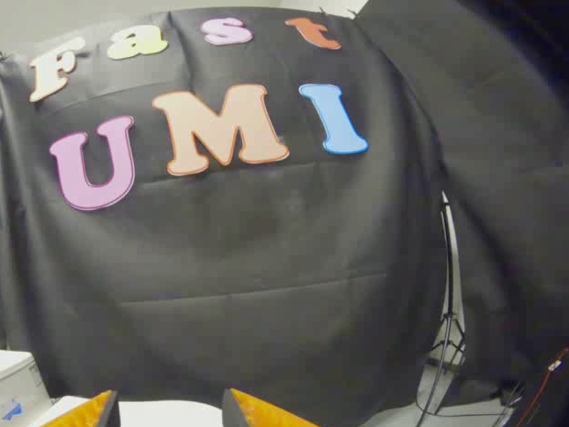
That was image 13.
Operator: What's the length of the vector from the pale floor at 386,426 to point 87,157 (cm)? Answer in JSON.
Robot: {"answer_cm": 133.5}
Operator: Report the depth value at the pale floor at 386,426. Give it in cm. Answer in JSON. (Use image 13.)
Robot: {"answer_cm": 66.4}
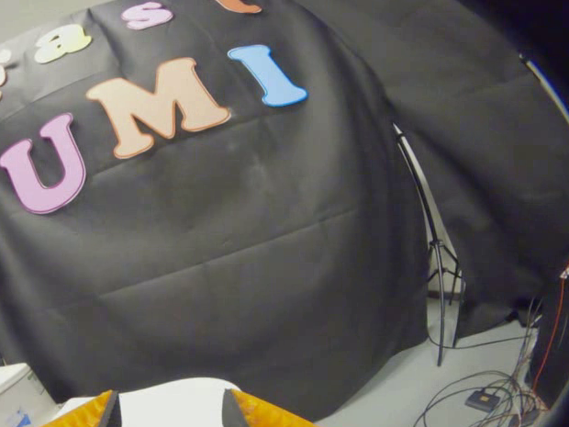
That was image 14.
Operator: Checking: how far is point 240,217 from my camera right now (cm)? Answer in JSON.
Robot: {"answer_cm": 72.8}
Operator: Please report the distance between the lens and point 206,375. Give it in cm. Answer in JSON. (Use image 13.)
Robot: {"answer_cm": 62.6}
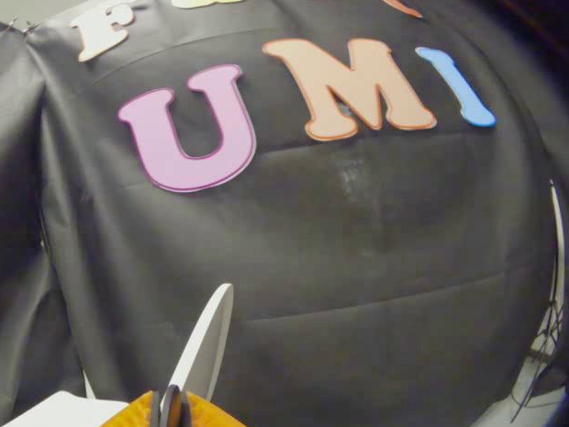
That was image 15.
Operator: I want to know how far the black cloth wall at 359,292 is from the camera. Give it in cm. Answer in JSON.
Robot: {"answer_cm": 52.9}
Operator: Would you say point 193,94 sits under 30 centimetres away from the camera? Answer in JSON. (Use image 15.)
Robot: {"answer": false}
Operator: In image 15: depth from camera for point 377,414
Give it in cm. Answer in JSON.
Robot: {"answer_cm": 49.3}
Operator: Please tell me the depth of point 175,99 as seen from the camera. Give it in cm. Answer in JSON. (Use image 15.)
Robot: {"answer_cm": 59.5}
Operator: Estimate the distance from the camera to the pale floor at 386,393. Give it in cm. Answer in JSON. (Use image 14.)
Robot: {"answer_cm": 66.4}
